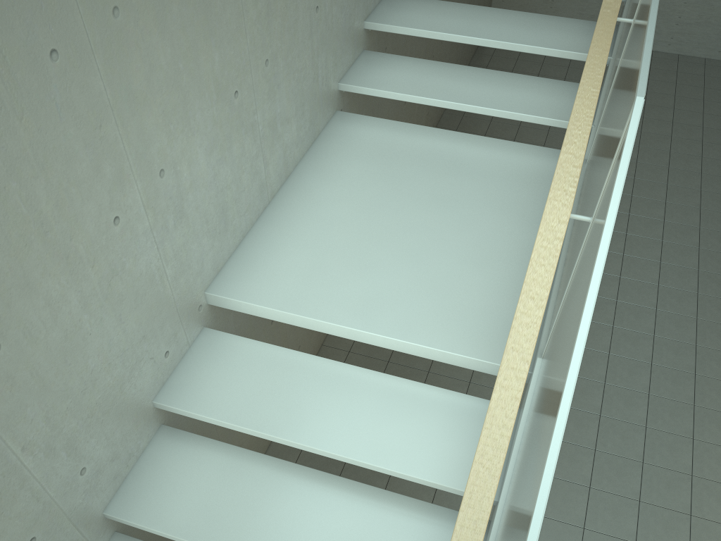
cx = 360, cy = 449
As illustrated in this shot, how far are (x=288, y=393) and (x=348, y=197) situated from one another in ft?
4.14

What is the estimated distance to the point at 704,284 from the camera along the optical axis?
5170mm

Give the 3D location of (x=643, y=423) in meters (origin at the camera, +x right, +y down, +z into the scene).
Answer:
(2.04, -0.19, 4.31)

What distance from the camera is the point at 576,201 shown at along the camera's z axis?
305cm

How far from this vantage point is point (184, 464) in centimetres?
258

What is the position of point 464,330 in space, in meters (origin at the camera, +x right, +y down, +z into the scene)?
(0.45, -0.52, 2.62)

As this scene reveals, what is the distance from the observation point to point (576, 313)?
1621 millimetres

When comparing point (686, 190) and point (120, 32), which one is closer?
point (120, 32)

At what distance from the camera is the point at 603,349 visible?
4724 millimetres

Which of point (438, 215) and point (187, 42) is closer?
point (187, 42)

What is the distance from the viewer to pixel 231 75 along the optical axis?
2.48m

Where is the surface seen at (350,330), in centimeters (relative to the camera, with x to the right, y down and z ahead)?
(-4, -53, 263)

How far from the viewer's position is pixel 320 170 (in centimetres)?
333

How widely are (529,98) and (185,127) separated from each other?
2.23m

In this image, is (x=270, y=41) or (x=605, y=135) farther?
(x=270, y=41)

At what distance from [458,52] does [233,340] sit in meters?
5.81

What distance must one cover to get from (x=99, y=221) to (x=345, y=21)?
7.89ft

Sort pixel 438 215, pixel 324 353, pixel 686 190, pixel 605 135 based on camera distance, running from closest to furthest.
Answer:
pixel 605 135, pixel 438 215, pixel 324 353, pixel 686 190

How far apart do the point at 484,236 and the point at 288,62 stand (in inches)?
50.3

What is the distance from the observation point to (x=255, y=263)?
9.43 ft

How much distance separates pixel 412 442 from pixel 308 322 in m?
0.74

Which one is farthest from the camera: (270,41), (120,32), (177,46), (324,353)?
(324,353)

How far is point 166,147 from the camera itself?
2.20m
